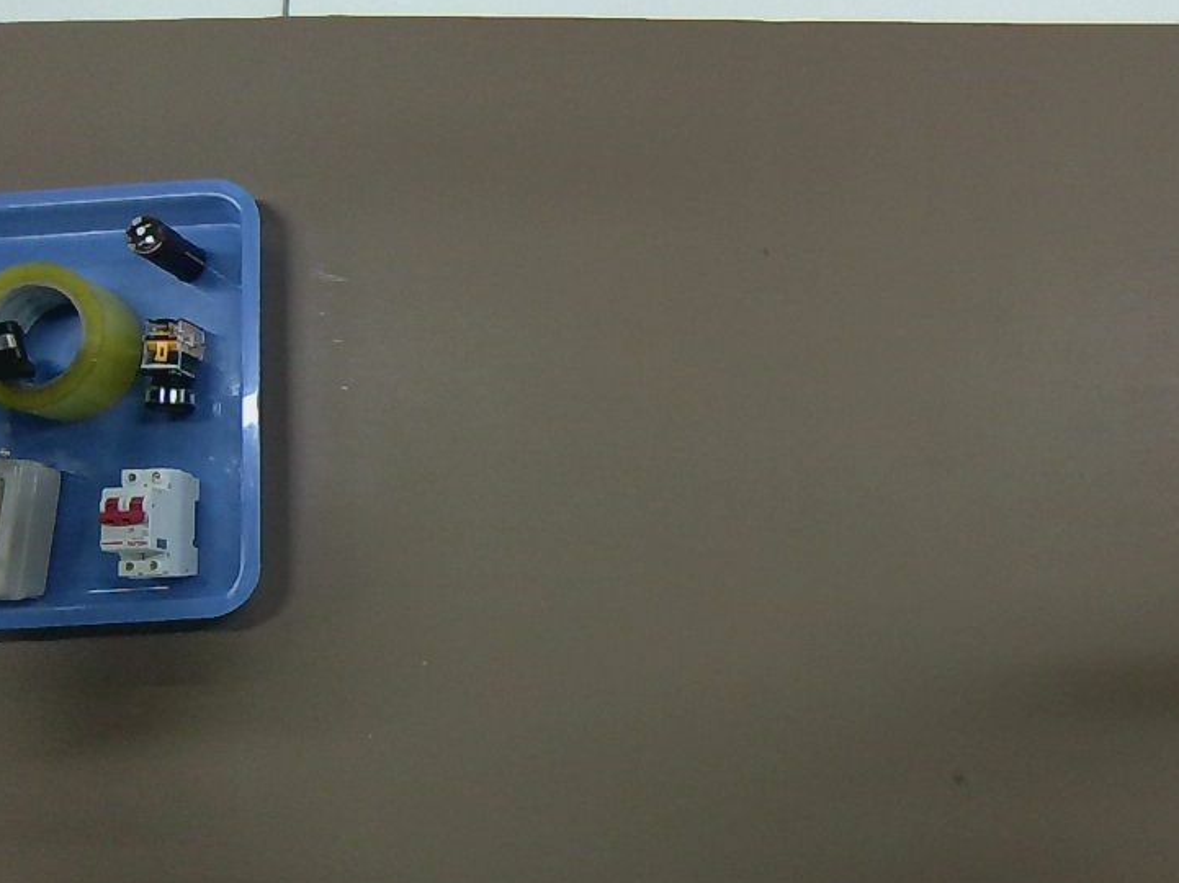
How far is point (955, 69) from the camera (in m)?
0.890
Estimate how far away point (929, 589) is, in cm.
85.0
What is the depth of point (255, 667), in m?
0.839
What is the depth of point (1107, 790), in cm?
83.7
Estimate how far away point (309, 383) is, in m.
0.868
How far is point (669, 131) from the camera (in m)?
0.887
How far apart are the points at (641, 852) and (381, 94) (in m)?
0.624
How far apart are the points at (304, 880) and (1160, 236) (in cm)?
81.1
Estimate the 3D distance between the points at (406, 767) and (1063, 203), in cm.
66.7
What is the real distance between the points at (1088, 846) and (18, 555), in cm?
80.8
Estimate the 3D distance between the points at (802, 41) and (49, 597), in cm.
71.2
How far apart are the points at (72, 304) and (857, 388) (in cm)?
59.2
